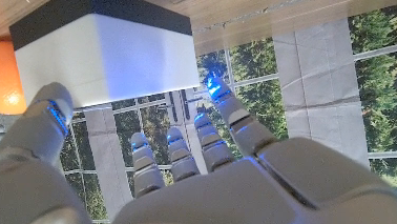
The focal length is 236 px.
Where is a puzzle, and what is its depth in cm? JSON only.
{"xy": [107, 44], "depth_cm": 18.0}
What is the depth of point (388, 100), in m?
0.482
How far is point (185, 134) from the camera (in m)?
0.716
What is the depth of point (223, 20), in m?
0.339
